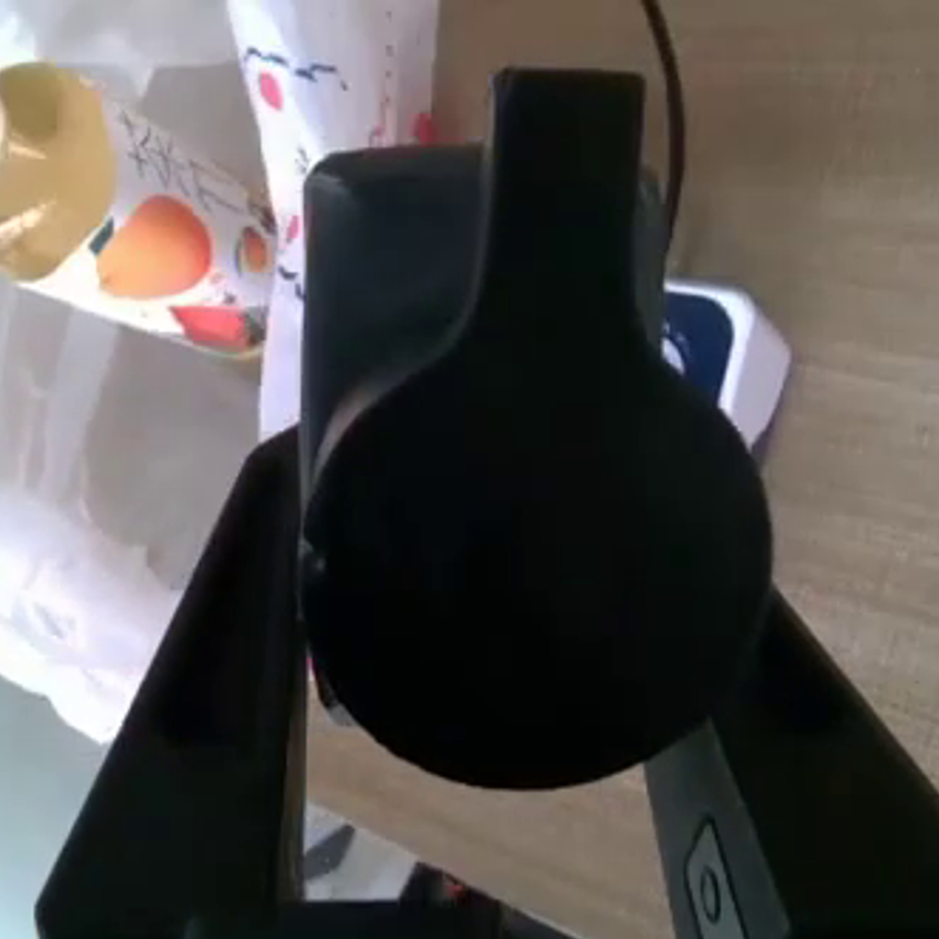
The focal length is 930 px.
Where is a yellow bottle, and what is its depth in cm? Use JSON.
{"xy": [86, 208], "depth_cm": 27.6}
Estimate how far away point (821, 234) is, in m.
0.294
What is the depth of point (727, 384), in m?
0.242
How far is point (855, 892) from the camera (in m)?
0.069
